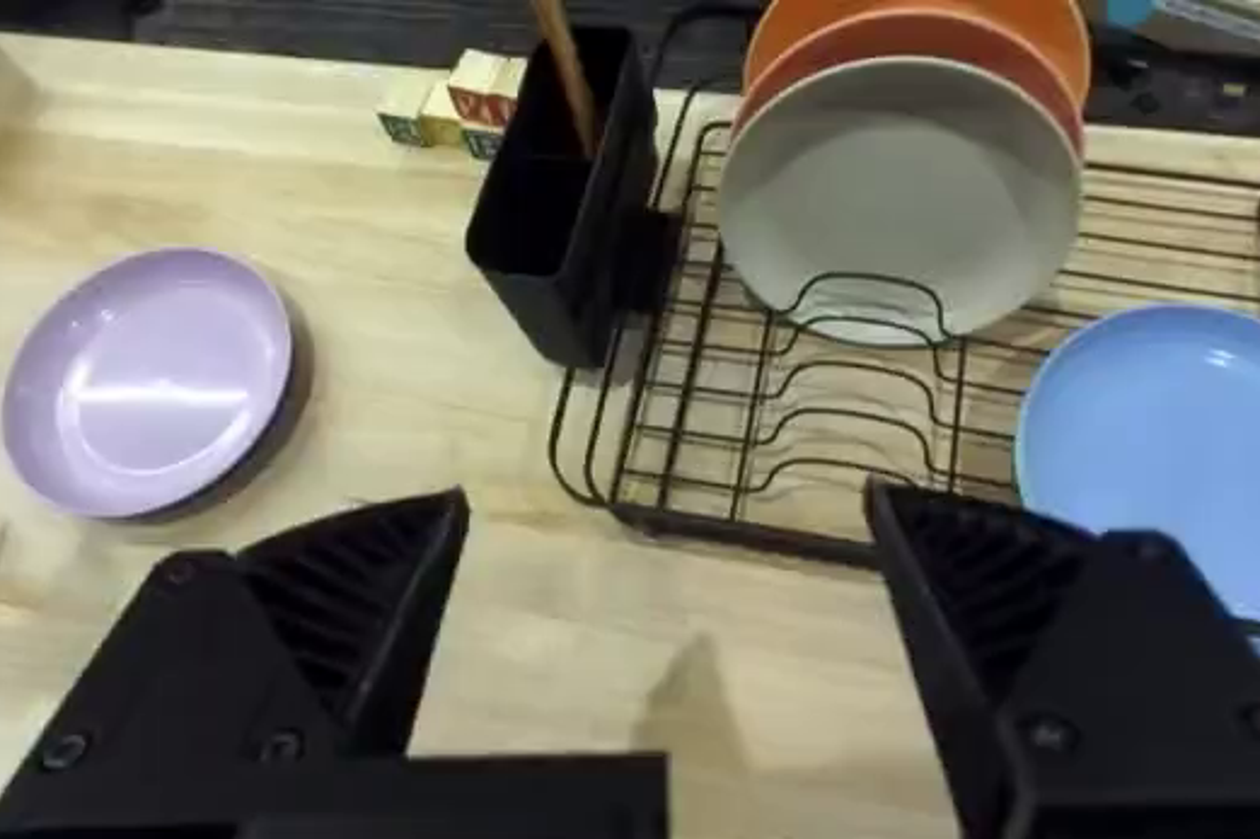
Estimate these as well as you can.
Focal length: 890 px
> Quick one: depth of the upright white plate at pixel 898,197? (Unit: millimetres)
About 453 millimetres.
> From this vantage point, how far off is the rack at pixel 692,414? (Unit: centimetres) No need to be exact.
It's about 51 centimetres away.
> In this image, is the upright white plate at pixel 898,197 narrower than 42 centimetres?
yes
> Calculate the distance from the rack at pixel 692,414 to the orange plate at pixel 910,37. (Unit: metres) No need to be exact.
It comes to 0.22 metres.
